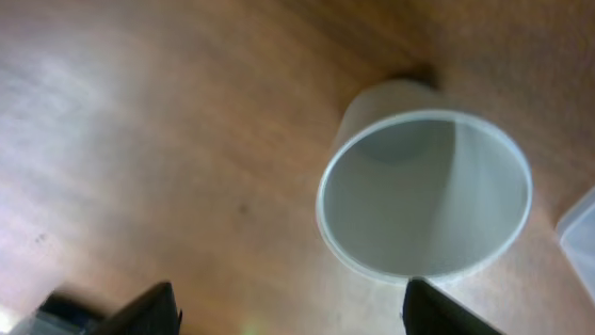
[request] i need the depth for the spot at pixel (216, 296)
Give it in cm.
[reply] That's 28.9cm.
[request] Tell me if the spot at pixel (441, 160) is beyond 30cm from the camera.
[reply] no
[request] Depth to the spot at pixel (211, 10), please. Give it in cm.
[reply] Somewhere near 18.2cm.
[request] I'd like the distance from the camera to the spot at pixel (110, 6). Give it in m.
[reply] That's 0.187m.
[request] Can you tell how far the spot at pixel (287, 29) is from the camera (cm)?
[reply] The depth is 18.2cm.
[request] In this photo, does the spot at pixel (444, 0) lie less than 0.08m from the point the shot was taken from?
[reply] no
